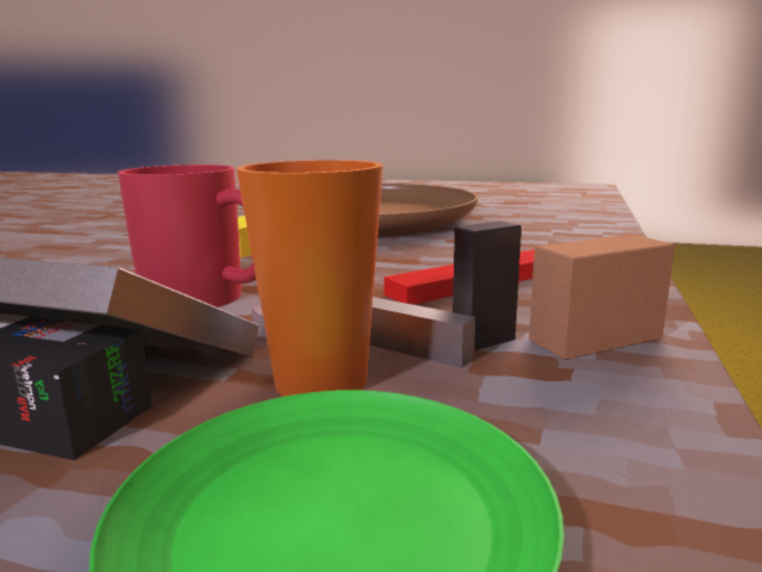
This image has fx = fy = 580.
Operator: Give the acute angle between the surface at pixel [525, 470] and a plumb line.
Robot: Roughly 54 deg.
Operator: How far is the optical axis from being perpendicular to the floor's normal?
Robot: Roughly 17 deg.
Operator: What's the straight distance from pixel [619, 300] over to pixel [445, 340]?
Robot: Roughly 9.9cm.
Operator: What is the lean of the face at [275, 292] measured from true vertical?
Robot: Roughly 5 deg.
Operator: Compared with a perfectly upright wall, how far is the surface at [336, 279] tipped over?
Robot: Roughly 5 deg.
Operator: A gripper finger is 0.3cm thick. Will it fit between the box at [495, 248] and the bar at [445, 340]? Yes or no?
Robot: Yes.
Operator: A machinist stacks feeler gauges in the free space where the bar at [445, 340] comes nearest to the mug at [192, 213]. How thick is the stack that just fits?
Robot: Roughly 6.3cm.
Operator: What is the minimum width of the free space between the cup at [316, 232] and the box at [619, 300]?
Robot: Roughly 9.9cm.
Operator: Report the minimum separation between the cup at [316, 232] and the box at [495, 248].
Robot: Roughly 5.7cm.
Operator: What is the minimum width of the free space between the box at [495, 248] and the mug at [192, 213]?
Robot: Roughly 12.7cm.
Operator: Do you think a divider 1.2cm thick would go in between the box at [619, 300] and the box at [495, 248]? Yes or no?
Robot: No.
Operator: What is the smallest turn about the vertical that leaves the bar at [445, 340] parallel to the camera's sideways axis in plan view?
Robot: Roughly 34 deg.
